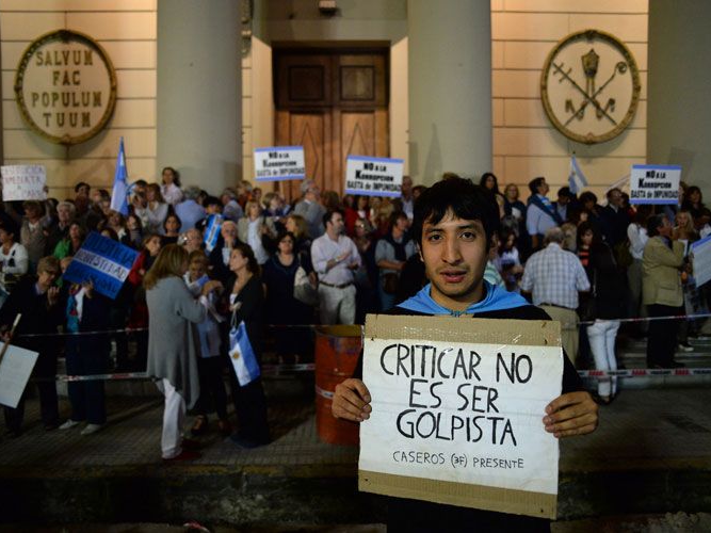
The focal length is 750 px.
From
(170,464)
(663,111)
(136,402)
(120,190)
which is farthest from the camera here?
(663,111)

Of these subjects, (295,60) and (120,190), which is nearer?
(120,190)

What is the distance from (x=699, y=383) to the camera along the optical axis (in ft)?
31.4

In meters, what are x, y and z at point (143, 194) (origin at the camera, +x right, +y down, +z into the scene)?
(-3.17, -1.08, 11.22)

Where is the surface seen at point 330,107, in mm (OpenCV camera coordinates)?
(-549, -3576, 16776)

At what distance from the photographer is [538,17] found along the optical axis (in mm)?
16067

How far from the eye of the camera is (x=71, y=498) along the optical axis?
627 centimetres

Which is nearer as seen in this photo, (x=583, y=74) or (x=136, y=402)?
(x=136, y=402)

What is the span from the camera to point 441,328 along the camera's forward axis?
2564 millimetres

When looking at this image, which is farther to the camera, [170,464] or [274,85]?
[274,85]

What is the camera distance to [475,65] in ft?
40.5

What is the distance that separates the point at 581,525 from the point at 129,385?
19.5 ft

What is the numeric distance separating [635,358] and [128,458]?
6.86 metres

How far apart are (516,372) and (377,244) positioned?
25.9 feet

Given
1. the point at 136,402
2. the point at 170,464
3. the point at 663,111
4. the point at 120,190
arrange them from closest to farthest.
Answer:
the point at 170,464
the point at 136,402
the point at 120,190
the point at 663,111

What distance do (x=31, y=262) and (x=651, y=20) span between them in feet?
39.9

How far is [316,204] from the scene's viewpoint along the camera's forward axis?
1142 cm

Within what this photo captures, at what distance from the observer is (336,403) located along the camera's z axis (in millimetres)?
2677

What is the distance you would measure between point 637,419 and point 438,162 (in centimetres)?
595

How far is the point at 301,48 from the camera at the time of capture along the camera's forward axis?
54.1 ft

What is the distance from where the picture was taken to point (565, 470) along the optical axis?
617cm

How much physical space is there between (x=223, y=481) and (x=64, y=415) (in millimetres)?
3241

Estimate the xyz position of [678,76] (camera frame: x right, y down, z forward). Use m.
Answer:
(6.09, -3.59, 14.00)
